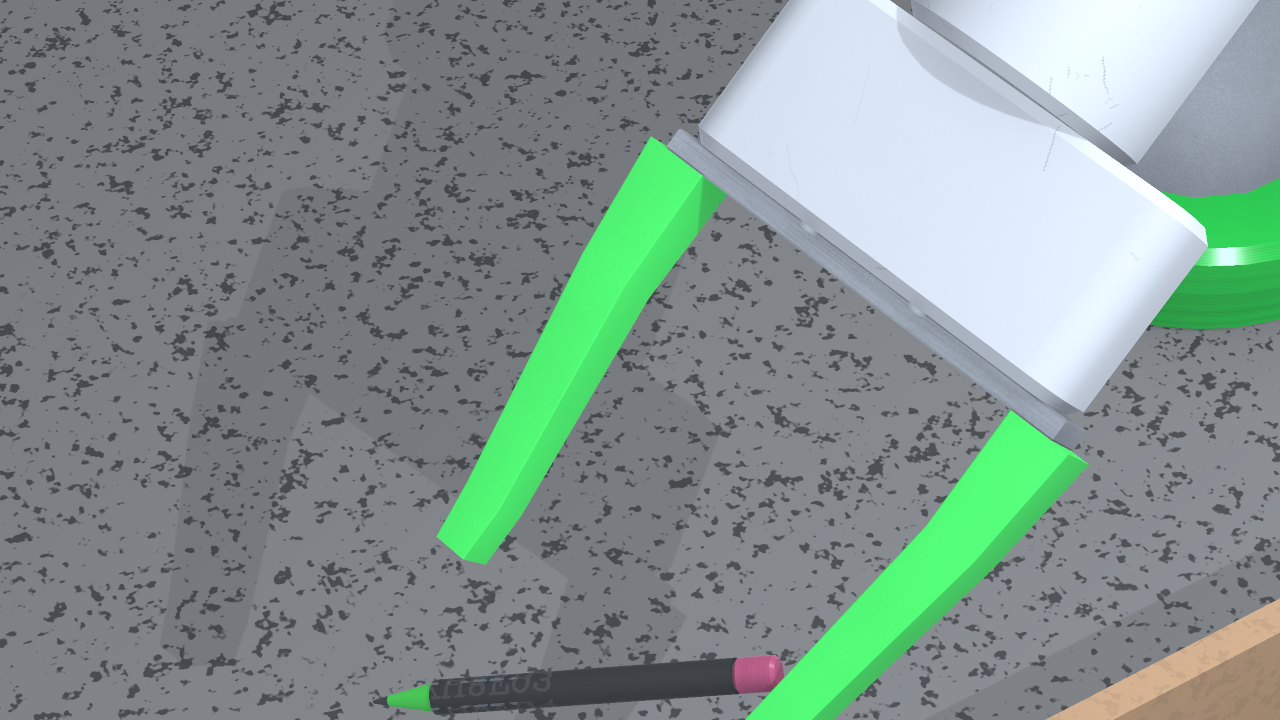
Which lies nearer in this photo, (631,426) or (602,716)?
(602,716)

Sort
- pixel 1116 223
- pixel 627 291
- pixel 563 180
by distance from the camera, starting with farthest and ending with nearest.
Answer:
pixel 563 180, pixel 627 291, pixel 1116 223

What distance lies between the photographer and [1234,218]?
3.355ft

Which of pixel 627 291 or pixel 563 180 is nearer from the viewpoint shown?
pixel 627 291

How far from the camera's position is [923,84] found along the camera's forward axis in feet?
2.44

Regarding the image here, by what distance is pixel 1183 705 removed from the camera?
2.318ft

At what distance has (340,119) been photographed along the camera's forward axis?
1116 mm

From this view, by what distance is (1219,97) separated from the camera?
100.3 cm

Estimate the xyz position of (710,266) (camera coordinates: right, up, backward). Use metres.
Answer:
(0.023, 0.031, -1.059)

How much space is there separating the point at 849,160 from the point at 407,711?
0.831 feet

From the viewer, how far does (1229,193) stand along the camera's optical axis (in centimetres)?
103.1

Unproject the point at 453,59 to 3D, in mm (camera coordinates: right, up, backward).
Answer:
(-67, 108, -1141)

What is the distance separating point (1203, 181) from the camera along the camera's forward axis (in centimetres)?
102.6

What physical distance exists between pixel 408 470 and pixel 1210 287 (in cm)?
26.2

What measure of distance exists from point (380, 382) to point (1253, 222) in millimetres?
284

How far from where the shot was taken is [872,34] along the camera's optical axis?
2.463ft

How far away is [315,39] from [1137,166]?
307mm
